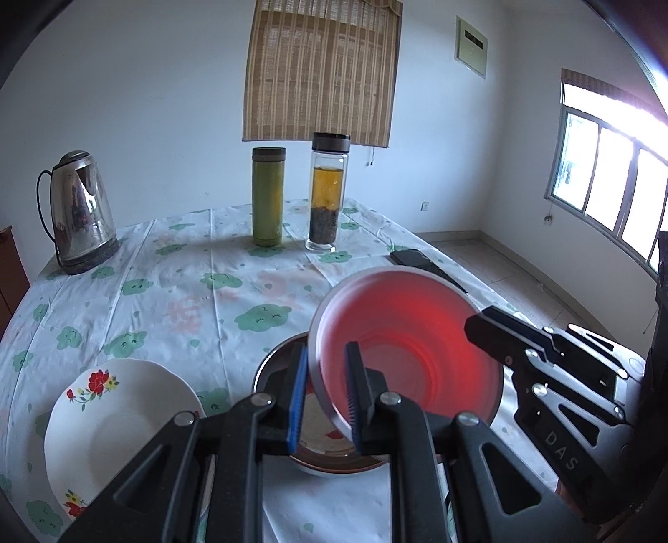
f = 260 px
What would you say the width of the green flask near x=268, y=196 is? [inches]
2.2 in.
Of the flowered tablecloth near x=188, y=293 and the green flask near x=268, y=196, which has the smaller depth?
The flowered tablecloth.
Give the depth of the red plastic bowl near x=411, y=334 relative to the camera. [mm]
167 mm.
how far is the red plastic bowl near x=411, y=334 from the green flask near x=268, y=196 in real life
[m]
0.362 m.
